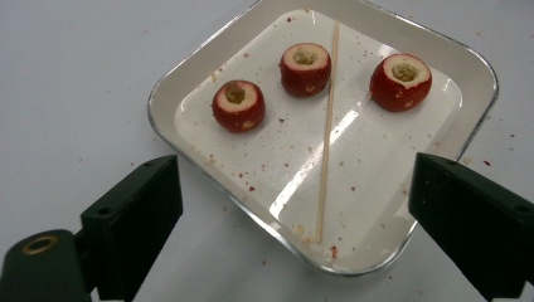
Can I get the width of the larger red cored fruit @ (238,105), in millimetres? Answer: Best guess: 28 millimetres.
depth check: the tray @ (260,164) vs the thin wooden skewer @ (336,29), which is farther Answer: The thin wooden skewer is further away.
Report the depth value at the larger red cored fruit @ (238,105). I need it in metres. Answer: 0.144 metres from the camera.
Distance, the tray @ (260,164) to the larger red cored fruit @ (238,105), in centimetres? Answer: approx 3.3 centimetres
